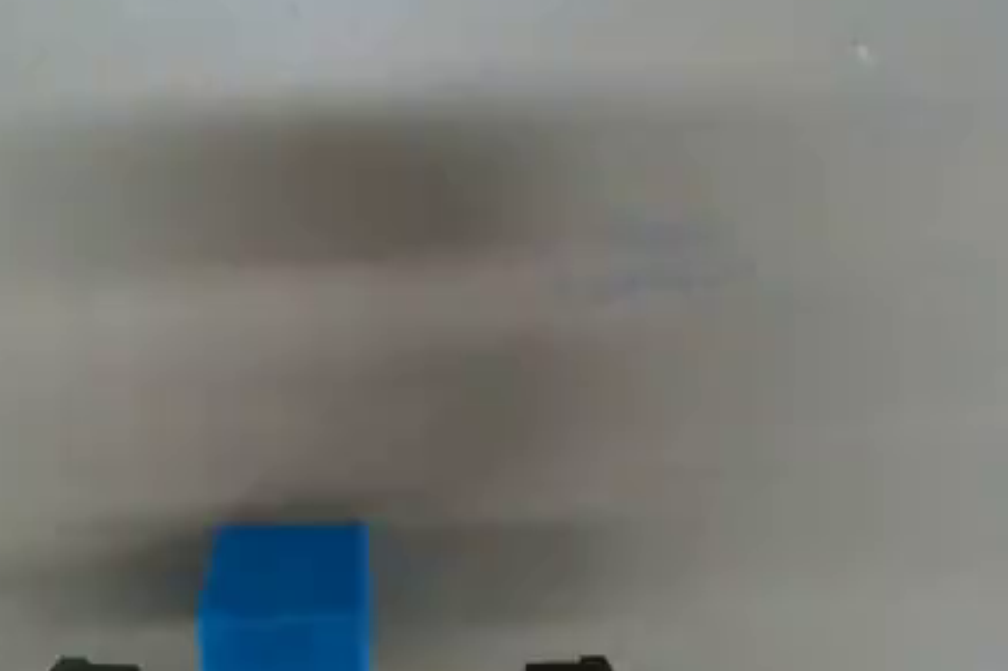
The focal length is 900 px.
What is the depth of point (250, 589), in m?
0.19
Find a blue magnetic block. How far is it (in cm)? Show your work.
Location: (289, 630)
Opposite edges: (197, 636), (370, 636)
Size in pixels = 370 - 197 = 173 px
True size ≈ 3.5 cm
Distance from the camera = focal length * true size / size in pixels = 900 * 3.5 / 173 = 18.2 cm
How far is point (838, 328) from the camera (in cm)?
19.6
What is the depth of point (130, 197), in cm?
17.8
